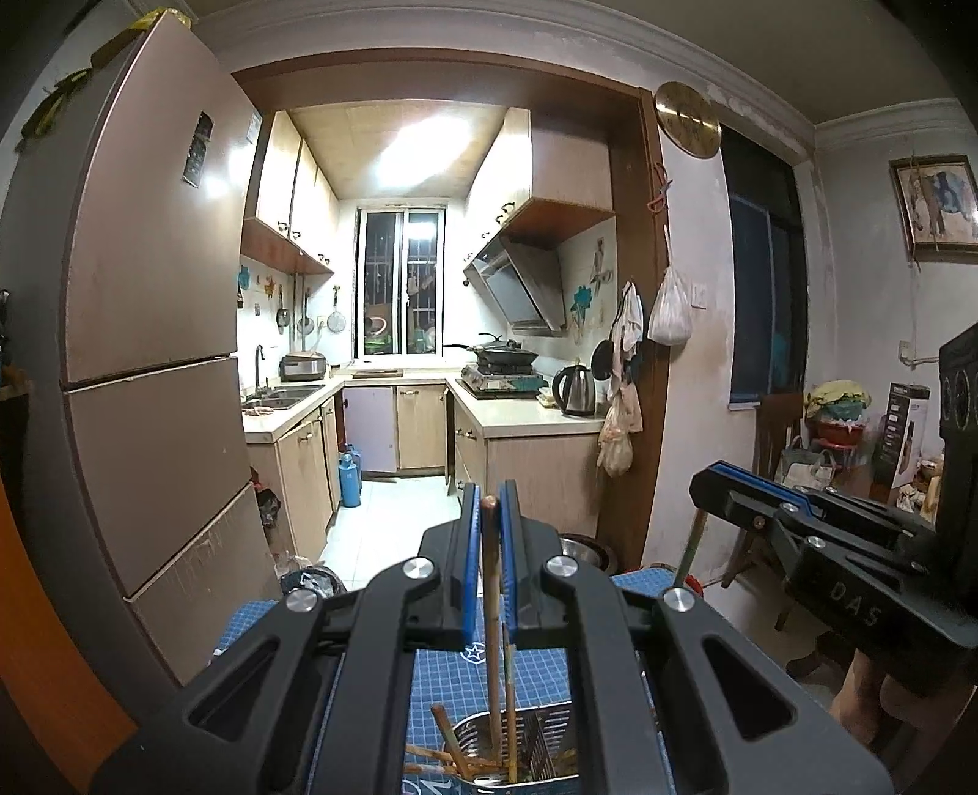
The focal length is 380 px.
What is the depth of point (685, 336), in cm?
112.2
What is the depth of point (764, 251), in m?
1.327
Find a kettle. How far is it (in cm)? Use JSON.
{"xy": [572, 388], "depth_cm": 158.4}
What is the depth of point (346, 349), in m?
3.023
